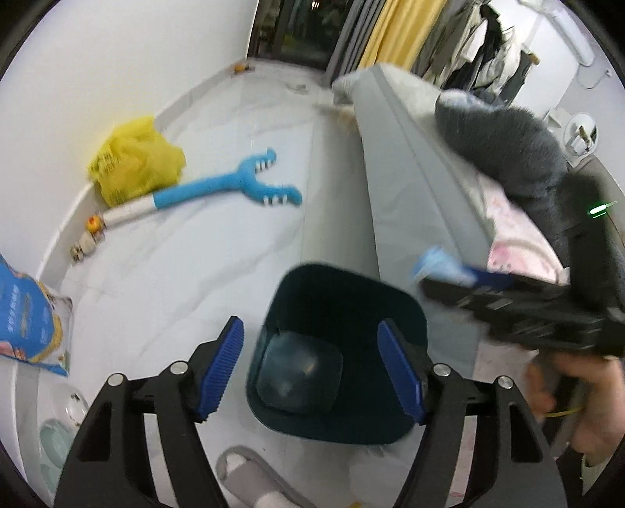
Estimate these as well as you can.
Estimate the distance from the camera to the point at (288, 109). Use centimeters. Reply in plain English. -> 114.0 centimeters or so.
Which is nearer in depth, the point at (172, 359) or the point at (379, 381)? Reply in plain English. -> That would be the point at (379, 381).
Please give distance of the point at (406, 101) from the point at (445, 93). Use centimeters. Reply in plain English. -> They're about 19.5 centimeters apart.
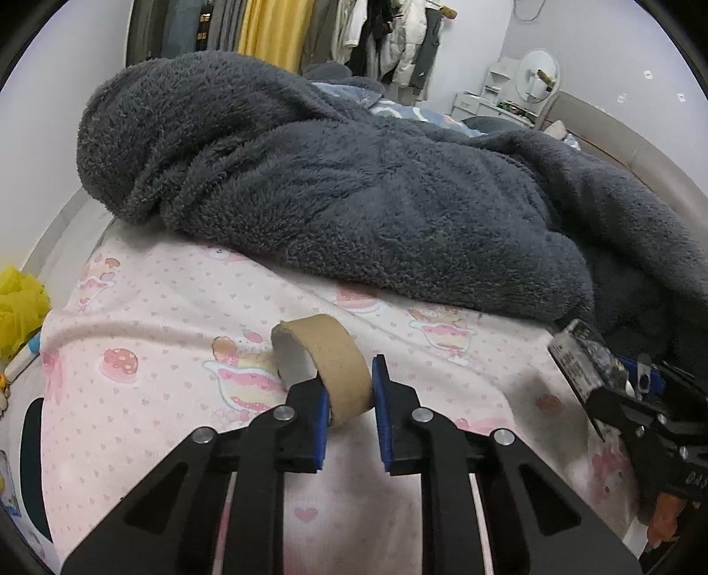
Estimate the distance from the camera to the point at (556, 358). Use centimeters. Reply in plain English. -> 11.6 centimeters or so.
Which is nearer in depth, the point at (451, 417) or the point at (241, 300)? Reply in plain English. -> That would be the point at (451, 417).
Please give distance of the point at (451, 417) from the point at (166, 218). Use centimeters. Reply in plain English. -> They're about 22.7 centimeters apart.
